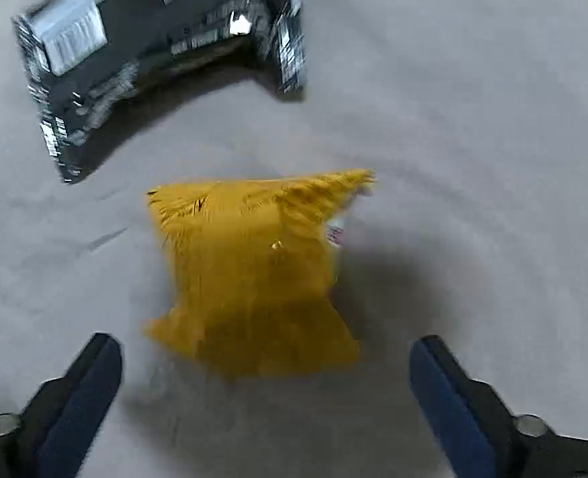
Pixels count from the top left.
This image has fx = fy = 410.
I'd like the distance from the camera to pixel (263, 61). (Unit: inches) 5.8 in
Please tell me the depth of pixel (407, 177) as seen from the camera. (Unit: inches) 6.0 in
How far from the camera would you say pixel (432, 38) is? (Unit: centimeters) 14.2 cm
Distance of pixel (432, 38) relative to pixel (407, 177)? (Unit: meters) 0.056 m
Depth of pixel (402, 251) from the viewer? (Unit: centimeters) 15.6 cm
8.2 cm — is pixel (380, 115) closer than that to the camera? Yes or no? no
